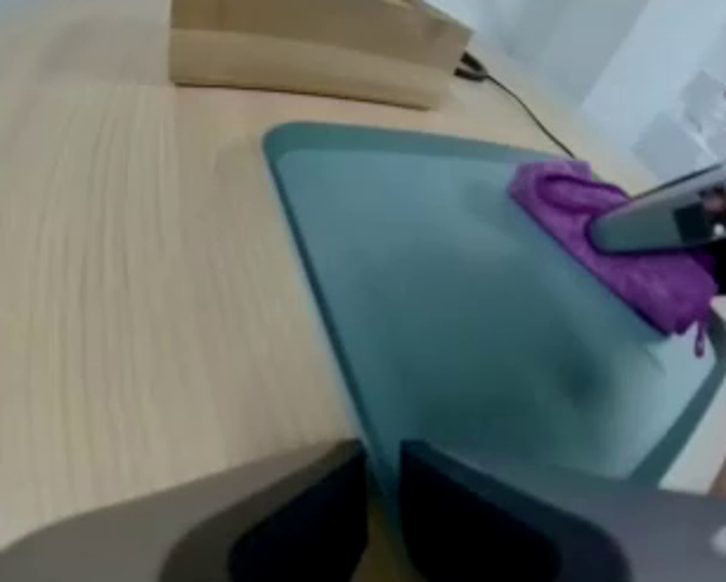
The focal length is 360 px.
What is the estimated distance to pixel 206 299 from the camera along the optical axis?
0.123 meters

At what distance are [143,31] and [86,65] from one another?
93 mm

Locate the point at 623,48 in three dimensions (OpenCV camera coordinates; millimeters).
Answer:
(786, -713, 800)

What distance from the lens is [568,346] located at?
0.159 meters

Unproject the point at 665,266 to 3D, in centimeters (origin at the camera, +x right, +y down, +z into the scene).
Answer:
(17.9, -1.3, 17.6)

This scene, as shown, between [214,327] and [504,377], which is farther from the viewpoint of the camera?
[504,377]

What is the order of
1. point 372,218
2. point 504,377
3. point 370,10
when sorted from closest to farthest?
point 504,377, point 372,218, point 370,10

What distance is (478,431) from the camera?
0.133 metres

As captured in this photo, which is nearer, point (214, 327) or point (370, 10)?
point (214, 327)

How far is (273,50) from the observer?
20.8 cm

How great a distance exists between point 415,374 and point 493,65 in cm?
61.5

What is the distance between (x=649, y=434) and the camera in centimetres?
14.8

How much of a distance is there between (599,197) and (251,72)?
24.6cm

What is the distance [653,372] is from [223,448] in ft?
0.689

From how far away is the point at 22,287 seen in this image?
0.094 metres

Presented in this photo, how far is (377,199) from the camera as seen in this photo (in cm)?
19.3

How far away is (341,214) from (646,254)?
0.587 feet

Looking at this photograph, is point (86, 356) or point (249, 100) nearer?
point (86, 356)

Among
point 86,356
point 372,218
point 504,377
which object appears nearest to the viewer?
point 86,356

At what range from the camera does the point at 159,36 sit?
243mm

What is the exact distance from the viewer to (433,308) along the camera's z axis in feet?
0.504

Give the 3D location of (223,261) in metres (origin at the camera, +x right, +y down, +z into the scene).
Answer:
(-0.055, -0.012, 0.135)

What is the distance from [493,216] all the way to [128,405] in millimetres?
211
